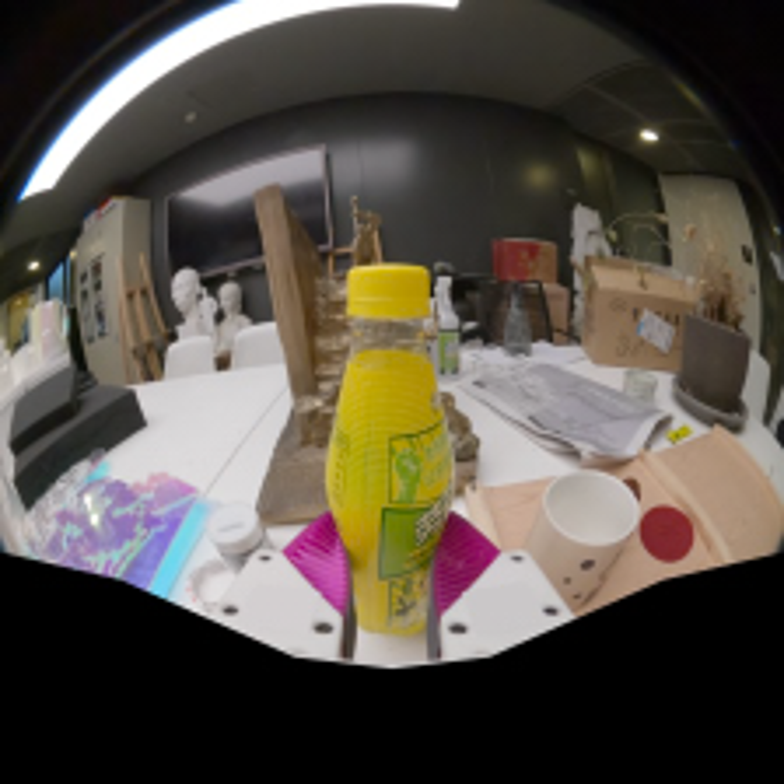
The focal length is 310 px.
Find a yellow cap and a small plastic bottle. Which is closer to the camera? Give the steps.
Yellow cap: pixel (376, 288), depth ≈ 9.4 cm
Small plastic bottle: pixel (516, 330), depth ≈ 77.6 cm
Depths: 9.4 < 77.6
Answer: yellow cap
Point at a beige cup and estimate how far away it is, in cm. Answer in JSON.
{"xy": [582, 523], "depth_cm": 21.5}
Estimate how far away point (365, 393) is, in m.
0.100
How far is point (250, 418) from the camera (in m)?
0.589
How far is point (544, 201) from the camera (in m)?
2.001
